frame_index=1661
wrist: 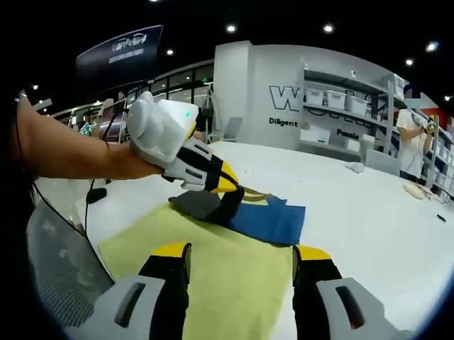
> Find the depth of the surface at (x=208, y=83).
124.5 inches
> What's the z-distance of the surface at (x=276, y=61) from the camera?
82.5 inches
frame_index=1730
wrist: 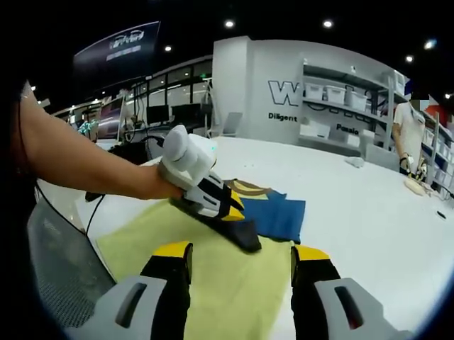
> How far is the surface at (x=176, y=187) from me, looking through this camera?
8.3 inches
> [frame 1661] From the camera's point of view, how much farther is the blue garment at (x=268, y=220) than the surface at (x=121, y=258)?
5.4 inches
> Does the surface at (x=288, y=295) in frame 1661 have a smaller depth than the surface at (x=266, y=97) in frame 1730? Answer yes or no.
yes
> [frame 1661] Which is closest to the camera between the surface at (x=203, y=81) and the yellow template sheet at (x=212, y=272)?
the yellow template sheet at (x=212, y=272)
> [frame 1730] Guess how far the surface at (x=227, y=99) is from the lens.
96.4 inches
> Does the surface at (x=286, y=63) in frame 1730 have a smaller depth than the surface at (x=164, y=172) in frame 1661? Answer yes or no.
no
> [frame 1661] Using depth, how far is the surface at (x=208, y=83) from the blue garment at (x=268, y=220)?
150.5 inches
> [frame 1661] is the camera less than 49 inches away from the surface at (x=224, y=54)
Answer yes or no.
no
